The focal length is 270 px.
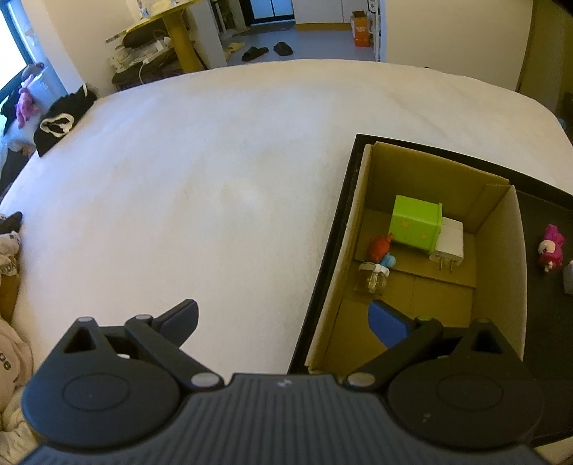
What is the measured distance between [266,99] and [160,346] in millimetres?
517

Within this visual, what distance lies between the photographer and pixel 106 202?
0.406 metres

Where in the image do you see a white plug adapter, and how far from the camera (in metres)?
(449,241), 0.234 metres

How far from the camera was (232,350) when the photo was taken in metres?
0.245

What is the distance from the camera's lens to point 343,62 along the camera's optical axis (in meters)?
0.546

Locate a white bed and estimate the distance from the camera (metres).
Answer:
(201, 186), 0.373 metres

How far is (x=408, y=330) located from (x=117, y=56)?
5.889ft

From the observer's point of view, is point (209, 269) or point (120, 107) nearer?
point (209, 269)

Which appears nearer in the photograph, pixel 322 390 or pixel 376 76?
pixel 322 390

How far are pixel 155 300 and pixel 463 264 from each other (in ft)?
1.161

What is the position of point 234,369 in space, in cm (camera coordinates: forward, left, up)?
(23.4, 4.9, -12.7)

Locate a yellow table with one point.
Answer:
(176, 32)

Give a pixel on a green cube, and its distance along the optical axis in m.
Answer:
(417, 225), 0.223 m

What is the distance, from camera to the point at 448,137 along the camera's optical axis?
35.8cm

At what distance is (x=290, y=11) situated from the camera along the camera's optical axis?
7.100 feet

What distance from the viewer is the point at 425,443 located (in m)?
0.036

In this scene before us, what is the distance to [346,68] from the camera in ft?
1.717

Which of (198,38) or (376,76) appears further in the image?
(198,38)

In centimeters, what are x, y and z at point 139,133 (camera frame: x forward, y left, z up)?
(51.4, 33.3, 24.3)

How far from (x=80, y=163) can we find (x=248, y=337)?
2.091 feet

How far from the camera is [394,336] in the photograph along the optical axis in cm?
9.9
